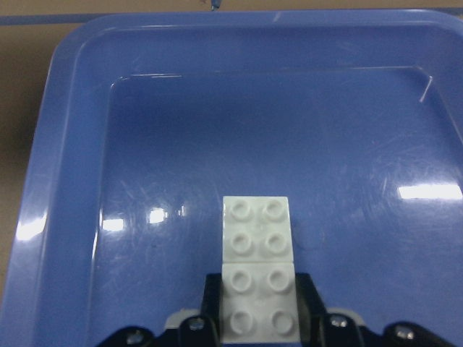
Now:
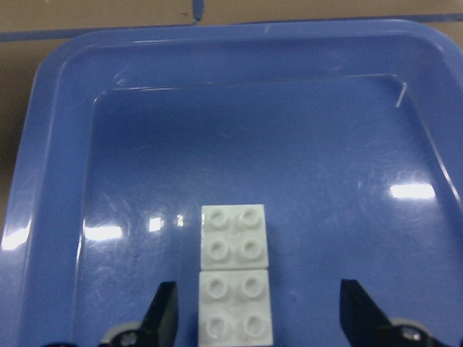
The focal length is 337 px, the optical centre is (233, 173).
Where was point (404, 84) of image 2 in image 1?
[430, 77]
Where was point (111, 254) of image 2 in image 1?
[129, 243]
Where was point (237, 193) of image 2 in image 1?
[259, 184]
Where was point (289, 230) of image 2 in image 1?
[312, 223]
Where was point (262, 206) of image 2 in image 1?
[286, 198]
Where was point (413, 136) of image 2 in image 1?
[440, 130]
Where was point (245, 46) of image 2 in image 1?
[268, 33]
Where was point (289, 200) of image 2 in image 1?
[313, 193]
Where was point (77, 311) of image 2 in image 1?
[92, 301]
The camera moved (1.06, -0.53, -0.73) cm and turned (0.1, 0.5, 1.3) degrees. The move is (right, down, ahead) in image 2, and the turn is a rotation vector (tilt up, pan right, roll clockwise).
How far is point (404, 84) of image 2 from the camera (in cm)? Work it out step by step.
In image 1: (430, 77)
Lens distortion: small
Without the rotation = (430, 77) rotated by (-0.1, -0.5, -1.3) degrees = (424, 74)
Shift in x = 424 - 404 = 20 px
Pixels from centre = 424 - 233 = 191 px
Depth = (focal length × move right - pixels from centre × move ahead) / shift = (337 × 1.06 - 191 × (-0.73)) / 20 = (357.22 - (-139.43)) / 20 = 496.65 / 20 = 24.8 cm
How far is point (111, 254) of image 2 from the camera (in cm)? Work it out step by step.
In image 1: (129, 243)
Lens distortion: small
Without the rotation = (129, 243) rotated by (-0.1, -0.5, -1.3) degrees = (127, 246)
Shift in x = 127 - 111 = 16 px
Pixels from centre = 127 - 233 = -106 px
Depth = (focal length × move right - pixels from centre × move ahead) / shift = (337 × 1.06 - (-106) × (-0.73)) / 16 = (357.22 - 77.38) / 16 = 279.84 / 16 = 17.5 cm
